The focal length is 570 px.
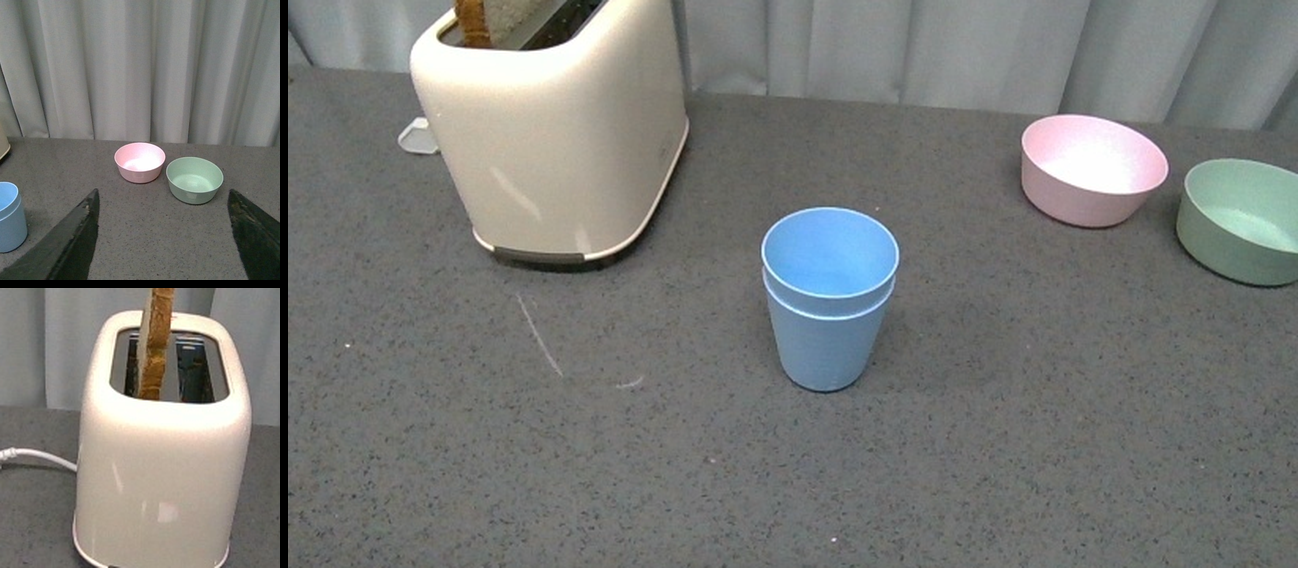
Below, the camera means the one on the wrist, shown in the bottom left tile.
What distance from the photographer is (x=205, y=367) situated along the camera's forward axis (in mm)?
490

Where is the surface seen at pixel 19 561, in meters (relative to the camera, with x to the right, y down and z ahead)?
(-0.106, 0.117, 0.485)

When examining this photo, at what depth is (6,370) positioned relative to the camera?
715 mm

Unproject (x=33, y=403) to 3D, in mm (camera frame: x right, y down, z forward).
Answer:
(-139, -31, 737)

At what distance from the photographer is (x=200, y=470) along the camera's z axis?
1.349ft

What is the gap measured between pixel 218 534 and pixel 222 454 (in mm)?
78

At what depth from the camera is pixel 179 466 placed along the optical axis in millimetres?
408

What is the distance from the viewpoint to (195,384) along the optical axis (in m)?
0.514

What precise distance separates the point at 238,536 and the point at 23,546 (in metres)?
0.203

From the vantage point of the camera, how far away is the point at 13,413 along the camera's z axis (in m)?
0.716

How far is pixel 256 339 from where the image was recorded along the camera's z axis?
0.668 meters

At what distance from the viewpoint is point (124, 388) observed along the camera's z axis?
42.8cm

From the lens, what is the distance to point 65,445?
658 millimetres

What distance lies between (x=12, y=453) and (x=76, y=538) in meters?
0.155

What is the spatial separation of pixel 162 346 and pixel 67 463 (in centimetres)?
24.1

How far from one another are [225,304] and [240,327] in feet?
0.114

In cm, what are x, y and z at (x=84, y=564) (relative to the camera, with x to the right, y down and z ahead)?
(-4.9, 11.9, 48.8)

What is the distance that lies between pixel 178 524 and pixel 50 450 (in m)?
0.255
